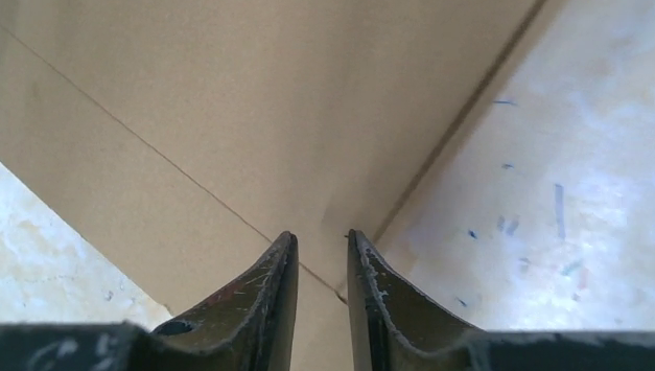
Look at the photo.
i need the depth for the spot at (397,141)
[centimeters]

That's 15.4 cm.

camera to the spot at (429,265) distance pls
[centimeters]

Roughly 22.0 cm from the viewpoint.

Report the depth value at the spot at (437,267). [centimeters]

Maybe 21.9 cm.

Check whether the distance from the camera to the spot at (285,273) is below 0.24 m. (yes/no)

Yes

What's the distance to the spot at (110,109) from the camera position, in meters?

Somewhere near 0.196 m.

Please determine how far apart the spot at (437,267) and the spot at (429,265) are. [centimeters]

Straight line: 0.4 cm.

